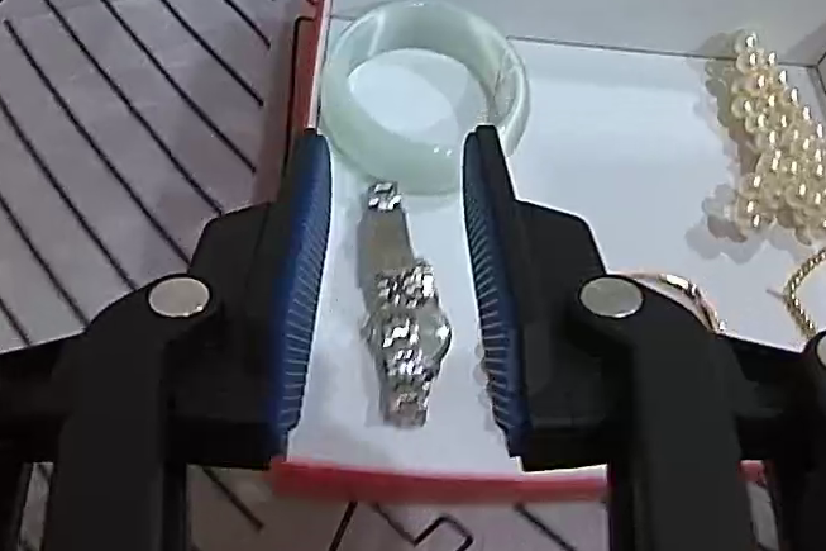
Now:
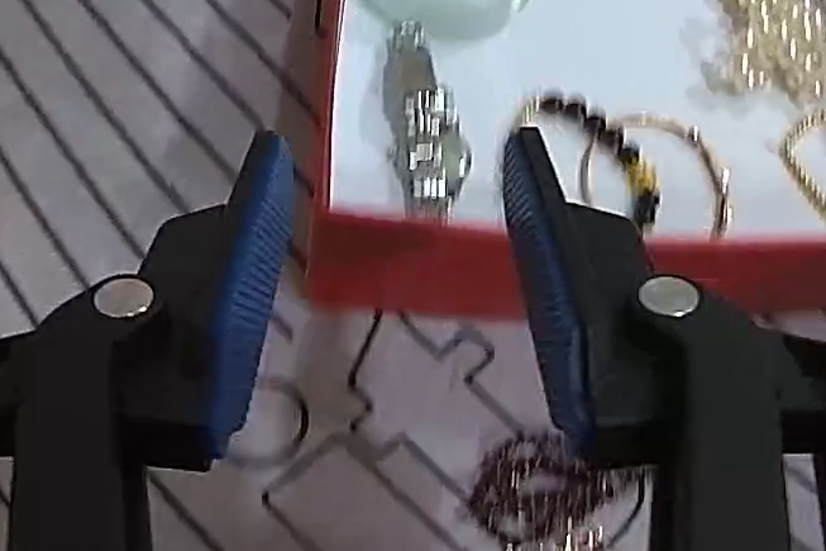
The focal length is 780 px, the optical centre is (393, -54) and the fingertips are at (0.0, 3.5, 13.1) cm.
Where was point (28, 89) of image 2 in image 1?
out of view
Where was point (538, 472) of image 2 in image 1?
out of view
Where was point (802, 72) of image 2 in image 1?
[811, 209]
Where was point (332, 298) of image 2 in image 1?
[303, 492]
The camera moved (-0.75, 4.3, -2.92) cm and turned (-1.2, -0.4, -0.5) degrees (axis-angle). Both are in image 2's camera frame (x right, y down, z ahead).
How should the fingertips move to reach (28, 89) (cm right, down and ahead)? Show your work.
In image 1: out of view, so can't triangulate
Depth ≈ 23.3 cm
Right of the camera ≈ -12.0 cm
Down from the camera ≈ 4.7 cm
Offset = (right, down, depth) - fingertips = (-12.0, 4.7, 23.3) - (0.0, 3.5, 13.1) = (-12.0, 1.2, 10.2) cm
If I closed now, would that point be between the fingertips? no
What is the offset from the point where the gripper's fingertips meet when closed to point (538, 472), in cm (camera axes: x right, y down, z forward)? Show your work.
In image 1: out of view, so can't triangulate
Depth ≈ 17.5 cm
Right of the camera ≈ 4.0 cm
Down from the camera ≈ 14.3 cm
Offset = (right, down, depth) - fingertips = (4.0, 14.3, 17.5) - (0.0, 3.5, 13.1) = (4.0, 10.8, 4.4) cm
If I closed now, would that point be between the fingertips? no
